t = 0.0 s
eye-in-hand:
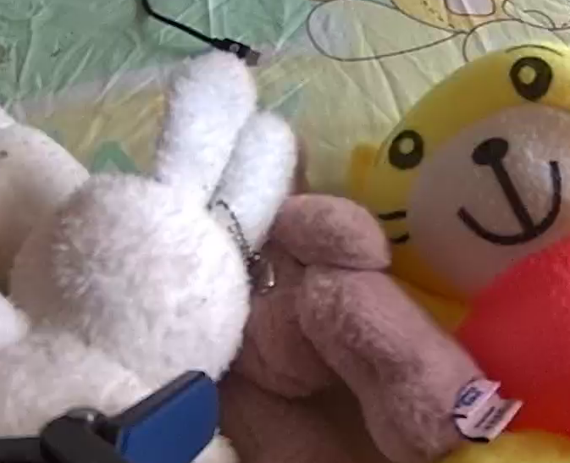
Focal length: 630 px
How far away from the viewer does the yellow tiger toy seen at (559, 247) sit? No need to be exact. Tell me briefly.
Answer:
Maybe 7 in.
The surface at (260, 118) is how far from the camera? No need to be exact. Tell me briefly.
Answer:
Close to 8 in.
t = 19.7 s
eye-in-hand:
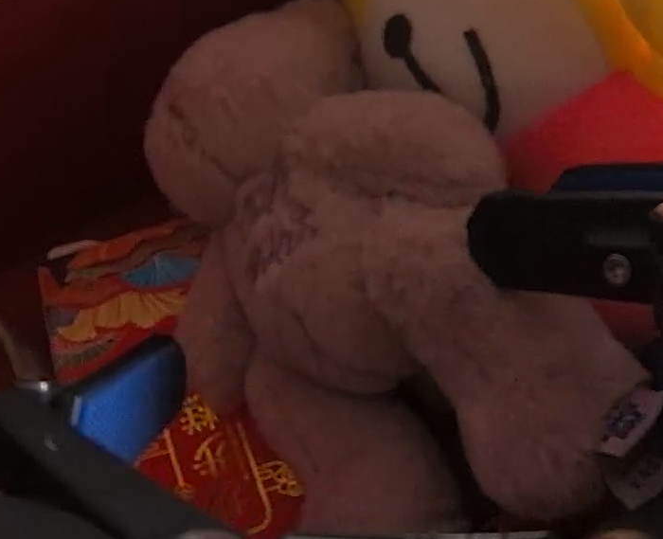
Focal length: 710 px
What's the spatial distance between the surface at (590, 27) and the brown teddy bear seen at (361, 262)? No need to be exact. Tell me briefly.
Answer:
Estimated: 3 in.
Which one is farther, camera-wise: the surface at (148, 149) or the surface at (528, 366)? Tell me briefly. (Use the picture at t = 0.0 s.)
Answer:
The surface at (148, 149) is the more distant one.
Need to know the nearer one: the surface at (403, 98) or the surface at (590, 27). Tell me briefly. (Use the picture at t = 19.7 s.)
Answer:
The nearer one is the surface at (590, 27).
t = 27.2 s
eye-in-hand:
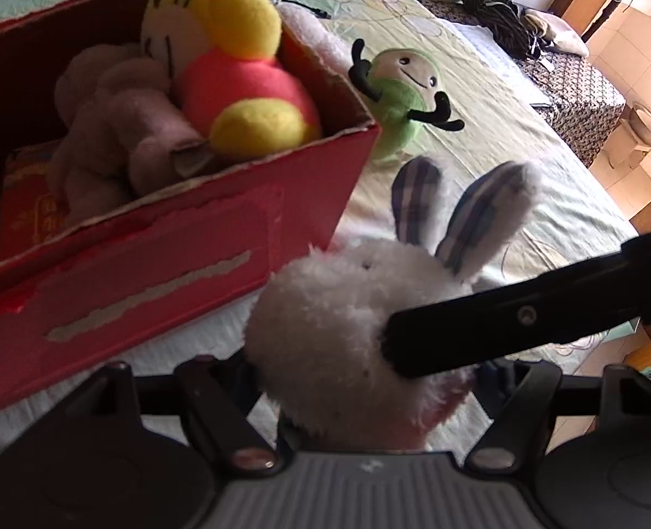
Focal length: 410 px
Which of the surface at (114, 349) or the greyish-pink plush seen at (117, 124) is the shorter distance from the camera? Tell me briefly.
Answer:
Going with the greyish-pink plush seen at (117, 124).
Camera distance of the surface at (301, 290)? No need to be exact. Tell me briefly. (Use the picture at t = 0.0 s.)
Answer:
Estimated at 8 in.
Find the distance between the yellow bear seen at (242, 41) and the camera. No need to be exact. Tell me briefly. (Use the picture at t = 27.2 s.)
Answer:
7 in from the camera.
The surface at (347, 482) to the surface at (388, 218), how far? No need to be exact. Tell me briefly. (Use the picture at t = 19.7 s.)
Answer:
Close to 2 in.
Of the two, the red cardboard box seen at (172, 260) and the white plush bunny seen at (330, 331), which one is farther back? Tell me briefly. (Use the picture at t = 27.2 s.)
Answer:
The red cardboard box is further away.
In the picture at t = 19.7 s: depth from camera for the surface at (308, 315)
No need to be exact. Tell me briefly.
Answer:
Roughly 6 in.
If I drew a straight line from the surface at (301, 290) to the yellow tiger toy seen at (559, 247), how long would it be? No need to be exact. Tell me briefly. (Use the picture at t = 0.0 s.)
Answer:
Just about 3 in.
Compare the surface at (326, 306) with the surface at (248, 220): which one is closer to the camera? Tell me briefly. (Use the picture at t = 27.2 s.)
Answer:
The surface at (326, 306) sits closer.
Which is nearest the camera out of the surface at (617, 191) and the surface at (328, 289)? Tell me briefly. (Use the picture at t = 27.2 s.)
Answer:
Should be the surface at (328, 289).
